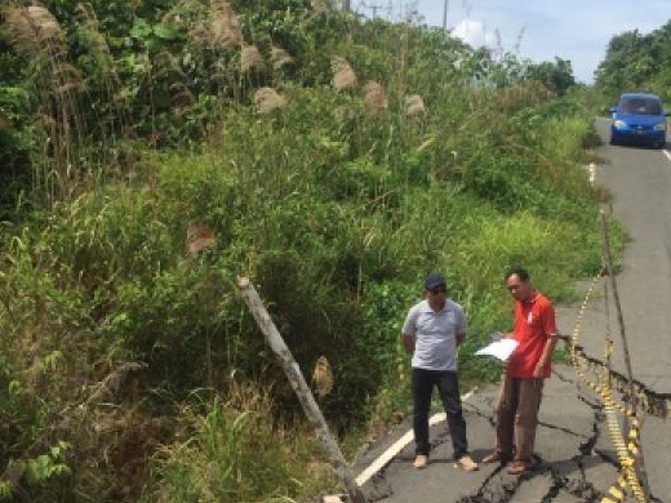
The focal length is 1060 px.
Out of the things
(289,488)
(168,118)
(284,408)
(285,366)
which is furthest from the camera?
(168,118)

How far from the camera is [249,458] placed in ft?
25.9

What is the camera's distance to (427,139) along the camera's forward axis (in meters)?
16.4

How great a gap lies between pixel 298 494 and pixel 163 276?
2.23 m

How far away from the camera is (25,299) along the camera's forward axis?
769 centimetres

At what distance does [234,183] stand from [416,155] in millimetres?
5904

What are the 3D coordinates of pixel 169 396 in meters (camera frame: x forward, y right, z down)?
(8.67, -1.36, 1.20)

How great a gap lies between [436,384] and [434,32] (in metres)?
13.1

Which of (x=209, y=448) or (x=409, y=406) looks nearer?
(x=209, y=448)

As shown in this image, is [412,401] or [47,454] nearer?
[47,454]

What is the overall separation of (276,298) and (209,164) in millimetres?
1639

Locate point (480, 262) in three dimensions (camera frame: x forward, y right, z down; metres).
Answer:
(13.80, 1.91, 0.15)

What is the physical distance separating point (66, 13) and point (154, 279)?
6.23 meters

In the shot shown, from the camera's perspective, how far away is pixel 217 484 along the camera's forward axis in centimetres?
759

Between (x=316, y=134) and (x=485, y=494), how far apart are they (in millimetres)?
7218

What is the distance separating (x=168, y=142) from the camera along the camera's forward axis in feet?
41.8

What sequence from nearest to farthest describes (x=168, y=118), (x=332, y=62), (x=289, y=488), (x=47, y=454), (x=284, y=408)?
1. (x=47, y=454)
2. (x=289, y=488)
3. (x=284, y=408)
4. (x=168, y=118)
5. (x=332, y=62)

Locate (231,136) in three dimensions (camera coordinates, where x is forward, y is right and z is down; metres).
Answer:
(11.55, -1.11, -1.23)

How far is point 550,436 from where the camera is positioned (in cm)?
906

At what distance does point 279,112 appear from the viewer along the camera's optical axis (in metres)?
13.6

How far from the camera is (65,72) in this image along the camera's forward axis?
1139 centimetres

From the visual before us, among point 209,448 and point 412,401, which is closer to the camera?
point 209,448

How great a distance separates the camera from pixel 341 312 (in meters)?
10.5
